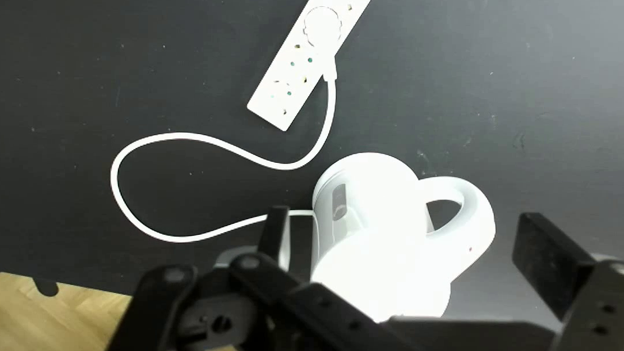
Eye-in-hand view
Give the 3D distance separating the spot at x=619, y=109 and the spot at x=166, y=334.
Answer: about 54.2 centimetres
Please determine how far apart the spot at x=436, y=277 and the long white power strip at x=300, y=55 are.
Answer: about 25.6 centimetres
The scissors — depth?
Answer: No scissors in view, so I can't say.
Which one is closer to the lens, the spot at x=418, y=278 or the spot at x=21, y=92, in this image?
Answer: the spot at x=418, y=278
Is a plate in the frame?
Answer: no
